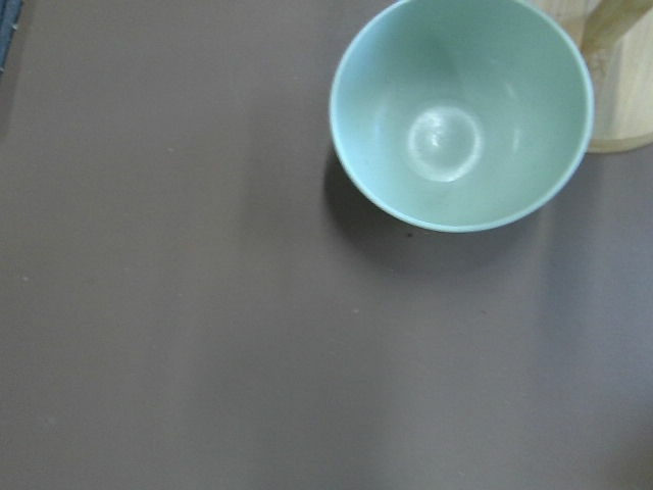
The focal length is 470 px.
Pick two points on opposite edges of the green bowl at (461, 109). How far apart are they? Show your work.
True size ≈ 13.5 cm
Edges: (330, 115), (592, 115)
Apparent size = 592 - 330 = 262 px
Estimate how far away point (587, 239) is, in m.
0.288
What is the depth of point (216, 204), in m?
0.313
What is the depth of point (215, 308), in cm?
30.5
